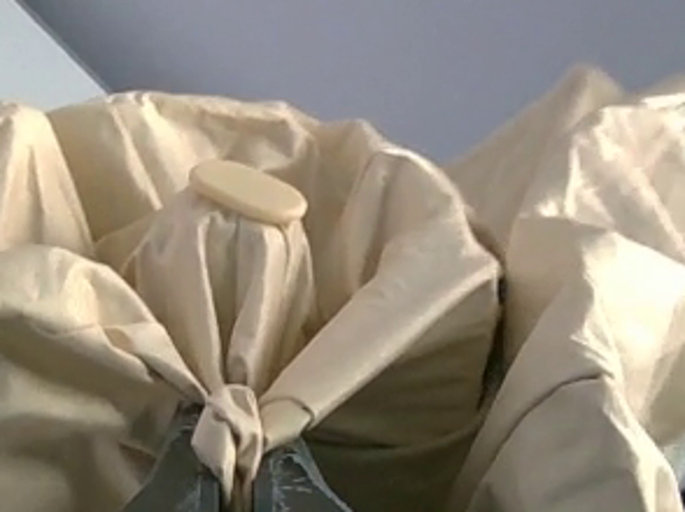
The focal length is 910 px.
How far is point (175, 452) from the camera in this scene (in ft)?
0.39

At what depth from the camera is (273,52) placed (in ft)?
2.88

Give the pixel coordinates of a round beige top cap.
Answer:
[250, 192]

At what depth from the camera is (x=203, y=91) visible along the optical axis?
91.3 centimetres

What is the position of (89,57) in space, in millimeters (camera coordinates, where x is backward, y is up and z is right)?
(-948, 210, -268)

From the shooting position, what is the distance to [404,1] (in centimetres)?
81.9

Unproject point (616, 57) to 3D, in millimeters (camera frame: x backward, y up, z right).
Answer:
(-770, 161, 220)

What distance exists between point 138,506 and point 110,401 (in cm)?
3.6

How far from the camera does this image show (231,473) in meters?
0.11

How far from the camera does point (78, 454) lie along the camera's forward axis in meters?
0.13

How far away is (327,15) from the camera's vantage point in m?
0.85

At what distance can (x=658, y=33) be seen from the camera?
75.4 centimetres
